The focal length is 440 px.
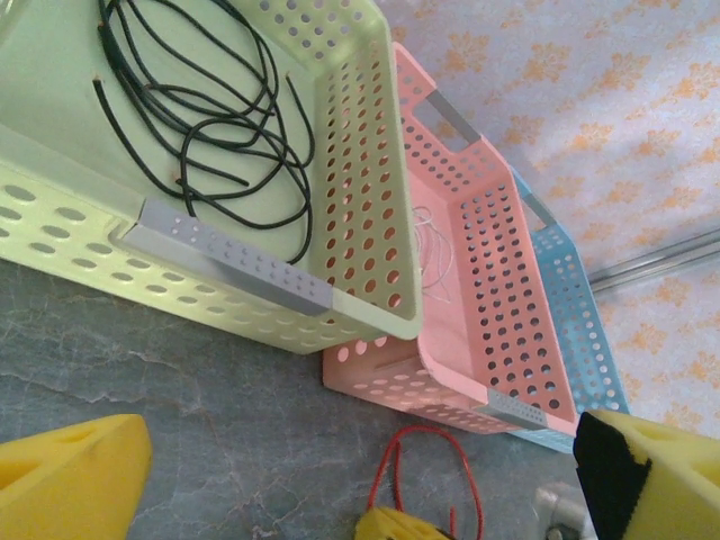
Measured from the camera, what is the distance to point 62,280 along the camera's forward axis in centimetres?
18.5

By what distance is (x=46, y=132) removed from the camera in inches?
7.89

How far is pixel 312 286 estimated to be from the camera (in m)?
0.17

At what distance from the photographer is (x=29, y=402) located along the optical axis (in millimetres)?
162

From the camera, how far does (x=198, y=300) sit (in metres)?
0.20

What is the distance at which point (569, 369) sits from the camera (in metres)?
0.56

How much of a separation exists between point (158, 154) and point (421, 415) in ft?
0.82

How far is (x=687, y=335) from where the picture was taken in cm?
73.2

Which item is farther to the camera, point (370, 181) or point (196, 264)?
point (370, 181)

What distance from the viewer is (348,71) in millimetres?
370

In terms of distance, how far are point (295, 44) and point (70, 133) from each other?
226 mm

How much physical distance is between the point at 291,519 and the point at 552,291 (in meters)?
0.51

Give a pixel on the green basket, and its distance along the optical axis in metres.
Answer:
[349, 180], 0.312 metres

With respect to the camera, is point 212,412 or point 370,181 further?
point 370,181

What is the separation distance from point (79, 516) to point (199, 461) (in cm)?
13.8

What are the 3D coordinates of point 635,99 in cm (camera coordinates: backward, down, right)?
(-54.1, -21.2, 34.7)

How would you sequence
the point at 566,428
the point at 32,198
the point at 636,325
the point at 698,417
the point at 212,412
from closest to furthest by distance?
the point at 32,198 < the point at 212,412 < the point at 566,428 < the point at 698,417 < the point at 636,325

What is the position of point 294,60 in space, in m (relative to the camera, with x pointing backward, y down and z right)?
(-0.383, -0.184, -0.053)
